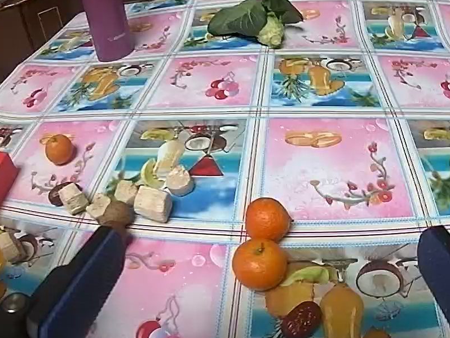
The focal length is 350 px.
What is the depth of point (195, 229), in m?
0.258
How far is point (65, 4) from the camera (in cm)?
132.4
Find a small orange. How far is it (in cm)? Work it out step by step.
Location: (269, 222)
Endpoints: (245, 215), (290, 222)
Apparent size = √((290 − 245)² + (222 − 215)²) = 46 px
Real size ≈ 3.2 cm
Distance from the camera = focal length × real size ÷ apparent size = 350 × 3.2 ÷ 46 = 24.3 cm
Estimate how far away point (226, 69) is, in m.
0.451
